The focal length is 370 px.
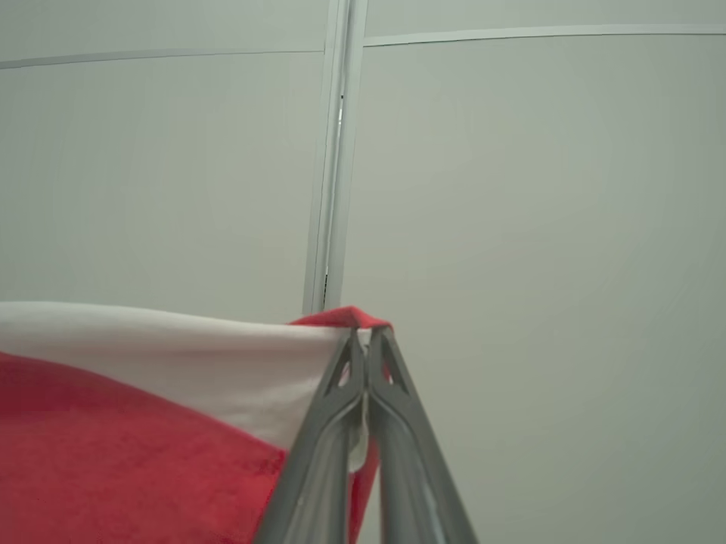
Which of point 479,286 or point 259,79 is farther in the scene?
point 259,79

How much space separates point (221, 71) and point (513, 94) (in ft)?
1.816

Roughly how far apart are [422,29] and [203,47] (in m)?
0.435

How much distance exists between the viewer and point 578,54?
0.643m

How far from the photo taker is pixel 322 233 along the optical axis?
700 millimetres

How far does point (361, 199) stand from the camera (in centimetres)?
69.2

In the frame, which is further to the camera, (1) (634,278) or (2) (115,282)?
(2) (115,282)

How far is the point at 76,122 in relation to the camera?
812 mm

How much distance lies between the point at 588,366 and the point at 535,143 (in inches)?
15.02

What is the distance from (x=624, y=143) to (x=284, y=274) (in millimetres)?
618

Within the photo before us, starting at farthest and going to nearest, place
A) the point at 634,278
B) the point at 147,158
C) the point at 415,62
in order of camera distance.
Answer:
the point at 147,158 → the point at 415,62 → the point at 634,278

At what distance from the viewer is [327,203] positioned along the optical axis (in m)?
0.701

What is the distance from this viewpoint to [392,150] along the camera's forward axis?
0.687 meters

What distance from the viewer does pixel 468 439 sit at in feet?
2.040

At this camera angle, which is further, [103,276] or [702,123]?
[103,276]

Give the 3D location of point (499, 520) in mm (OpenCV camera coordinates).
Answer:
(231, 421, 598)

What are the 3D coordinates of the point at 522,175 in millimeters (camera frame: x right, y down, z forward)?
(267, -162, 644)

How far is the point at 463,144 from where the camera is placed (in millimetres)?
665

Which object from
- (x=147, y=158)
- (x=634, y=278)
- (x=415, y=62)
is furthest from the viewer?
(x=147, y=158)

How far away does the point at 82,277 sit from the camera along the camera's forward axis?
0.770m

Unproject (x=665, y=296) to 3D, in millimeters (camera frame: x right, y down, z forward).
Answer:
(483, 39, 588)

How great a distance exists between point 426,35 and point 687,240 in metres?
0.556

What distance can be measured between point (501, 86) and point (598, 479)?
67.9 centimetres
